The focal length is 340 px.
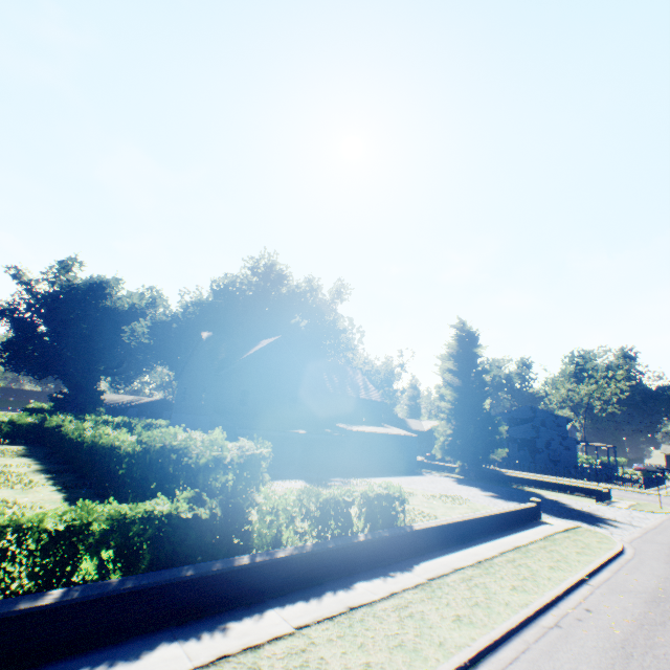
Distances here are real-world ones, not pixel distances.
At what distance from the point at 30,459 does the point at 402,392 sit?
39.4 metres

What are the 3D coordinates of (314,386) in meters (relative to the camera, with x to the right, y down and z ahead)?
(-2.02, 5.13, 33.19)

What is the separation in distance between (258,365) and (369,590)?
23718 millimetres

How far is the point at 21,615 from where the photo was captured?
4648mm

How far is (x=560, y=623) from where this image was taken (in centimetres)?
709

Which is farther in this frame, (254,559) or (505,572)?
(505,572)

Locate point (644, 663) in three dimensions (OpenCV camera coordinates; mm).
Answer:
(5519, 5855, 5977)

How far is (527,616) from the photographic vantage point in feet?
23.1

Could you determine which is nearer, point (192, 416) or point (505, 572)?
point (505, 572)

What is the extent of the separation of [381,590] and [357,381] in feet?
110

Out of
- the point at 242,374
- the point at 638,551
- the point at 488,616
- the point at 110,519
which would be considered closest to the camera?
the point at 110,519

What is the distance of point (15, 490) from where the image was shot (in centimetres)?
1344

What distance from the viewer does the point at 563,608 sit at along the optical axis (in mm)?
7754

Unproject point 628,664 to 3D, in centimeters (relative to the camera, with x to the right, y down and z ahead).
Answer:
(518, 581, 591)

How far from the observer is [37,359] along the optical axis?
5622 cm

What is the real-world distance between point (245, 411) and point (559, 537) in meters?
22.4

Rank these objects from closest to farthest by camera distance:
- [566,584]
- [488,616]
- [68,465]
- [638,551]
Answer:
[488,616] < [566,584] < [638,551] < [68,465]

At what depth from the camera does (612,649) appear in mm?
6309

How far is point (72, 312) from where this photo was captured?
57562 mm

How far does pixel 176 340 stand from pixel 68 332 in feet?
81.3

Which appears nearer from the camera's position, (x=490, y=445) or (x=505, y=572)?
(x=505, y=572)

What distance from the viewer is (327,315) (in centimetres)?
5194

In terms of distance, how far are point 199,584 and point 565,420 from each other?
210 feet
